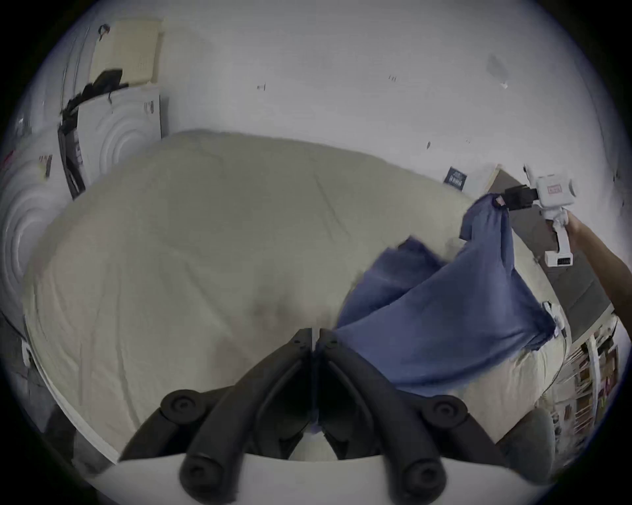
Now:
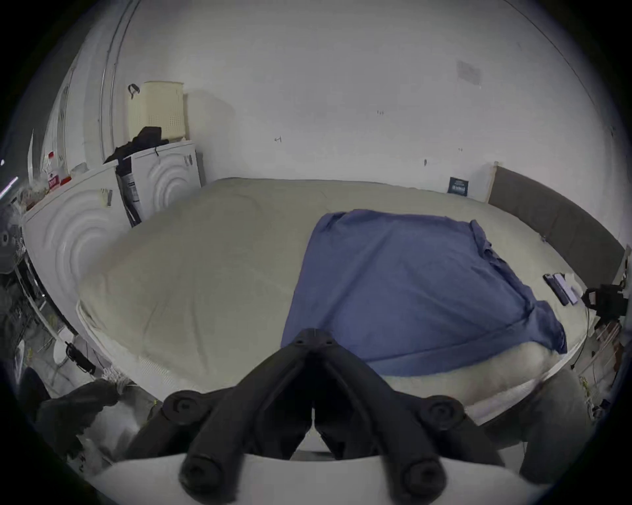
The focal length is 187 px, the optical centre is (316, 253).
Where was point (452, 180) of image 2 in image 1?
[452, 170]
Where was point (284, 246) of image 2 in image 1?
[256, 254]
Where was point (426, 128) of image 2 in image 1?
[438, 110]
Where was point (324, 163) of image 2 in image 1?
[313, 123]
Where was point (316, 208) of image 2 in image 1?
[303, 183]
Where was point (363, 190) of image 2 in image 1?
[359, 164]
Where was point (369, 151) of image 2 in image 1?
[370, 119]
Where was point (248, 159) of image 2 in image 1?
[221, 108]
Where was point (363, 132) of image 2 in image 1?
[367, 95]
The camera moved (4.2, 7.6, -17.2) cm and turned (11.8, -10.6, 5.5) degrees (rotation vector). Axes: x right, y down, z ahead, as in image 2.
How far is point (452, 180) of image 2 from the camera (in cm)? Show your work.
In image 1: (452, 170)
Lens distortion: too large to triangulate
Depth ≈ 103.4 cm
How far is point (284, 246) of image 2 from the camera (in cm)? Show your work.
In image 1: (256, 254)
Lens distortion: small
Corrected for the turn = (256, 254) rotated by (-11.8, 10.6, -5.5) degrees = (294, 296)
Disparity in y = 296 - 246 = 50 px
Pixels from centre = 296 - 253 = 43 px
Depth = (focal length × move down - pixels from centre × move ahead) / disparity = (187 × 7.6 - 43 × (-17.2)) / 50 = (1421.2 - (-739.6)) / 50 = 2160.8 / 50 = 43.2 cm
